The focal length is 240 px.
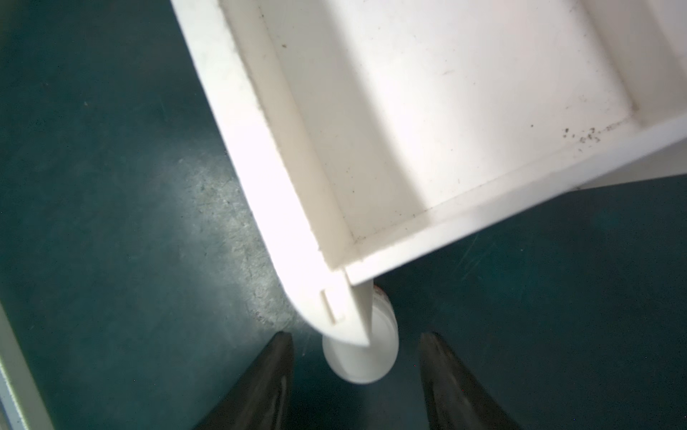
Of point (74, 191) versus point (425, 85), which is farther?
point (74, 191)

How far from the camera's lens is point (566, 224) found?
0.452ft

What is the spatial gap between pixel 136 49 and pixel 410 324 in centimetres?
25.1

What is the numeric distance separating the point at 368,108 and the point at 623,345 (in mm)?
187

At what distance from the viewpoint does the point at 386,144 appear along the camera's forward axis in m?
0.141

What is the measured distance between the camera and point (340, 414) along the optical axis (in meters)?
0.140

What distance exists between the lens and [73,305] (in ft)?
0.519

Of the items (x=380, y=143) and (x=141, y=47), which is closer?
(x=380, y=143)

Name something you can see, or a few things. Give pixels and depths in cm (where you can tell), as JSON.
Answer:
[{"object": "white paint can", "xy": [362, 359]}, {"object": "drawer", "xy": [446, 129], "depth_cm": 14.0}]

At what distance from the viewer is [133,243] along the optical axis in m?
0.158

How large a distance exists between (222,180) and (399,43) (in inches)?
5.35

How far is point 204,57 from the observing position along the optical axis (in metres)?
0.067

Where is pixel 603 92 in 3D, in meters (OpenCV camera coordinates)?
(0.144, -0.062, 0.135)

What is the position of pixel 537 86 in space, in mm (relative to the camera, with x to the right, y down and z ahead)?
(109, -67, 138)

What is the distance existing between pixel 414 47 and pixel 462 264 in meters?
0.123

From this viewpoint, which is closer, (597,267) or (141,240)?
(597,267)

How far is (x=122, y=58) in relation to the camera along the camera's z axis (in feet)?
0.554

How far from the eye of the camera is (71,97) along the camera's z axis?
170 millimetres
